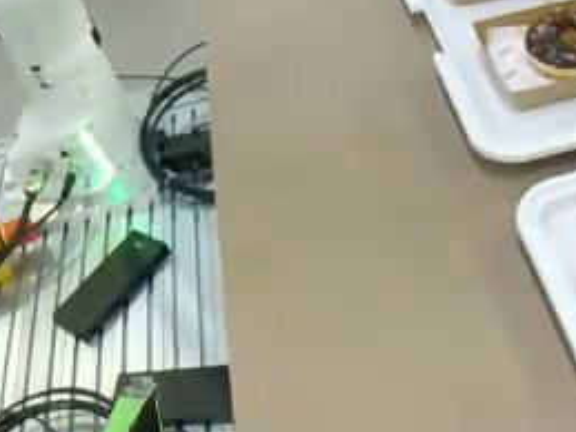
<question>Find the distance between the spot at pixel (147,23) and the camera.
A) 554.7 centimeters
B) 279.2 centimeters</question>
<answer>B</answer>
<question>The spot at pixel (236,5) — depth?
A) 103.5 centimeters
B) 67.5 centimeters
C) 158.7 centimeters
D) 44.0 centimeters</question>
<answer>A</answer>
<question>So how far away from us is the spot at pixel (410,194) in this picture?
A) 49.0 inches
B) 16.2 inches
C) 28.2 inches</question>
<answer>C</answer>
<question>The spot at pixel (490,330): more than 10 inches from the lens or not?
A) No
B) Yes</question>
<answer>B</answer>
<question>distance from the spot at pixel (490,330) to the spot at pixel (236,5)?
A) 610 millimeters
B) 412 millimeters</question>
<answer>A</answer>
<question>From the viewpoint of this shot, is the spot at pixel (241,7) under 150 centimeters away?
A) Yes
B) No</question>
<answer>A</answer>
